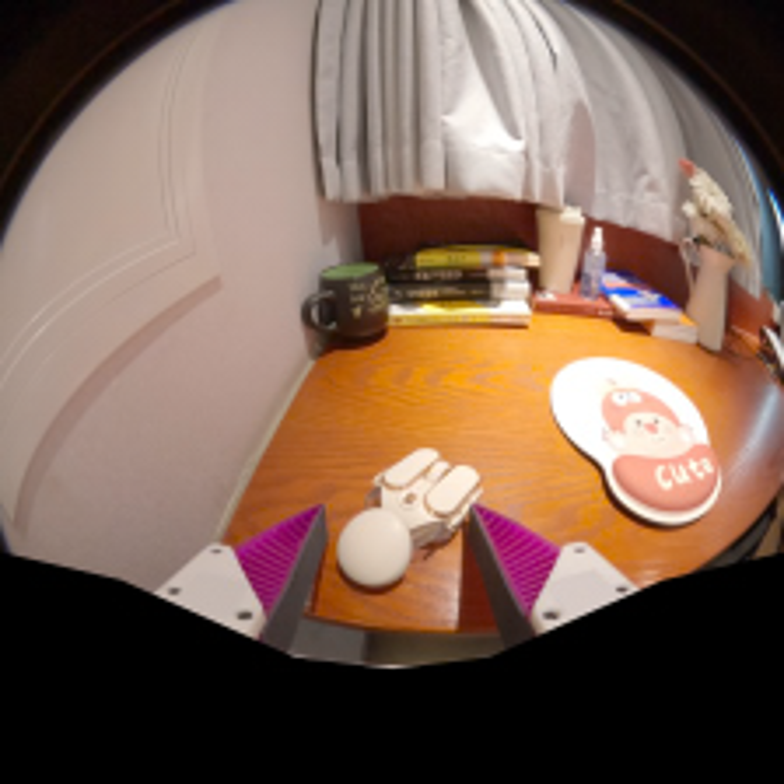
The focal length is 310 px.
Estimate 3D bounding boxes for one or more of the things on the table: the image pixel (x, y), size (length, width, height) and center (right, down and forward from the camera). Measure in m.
1. white round object: [376, 547]; [0.045, 0.043, 0.031]; [-0.011, 0.100, 0.171] m

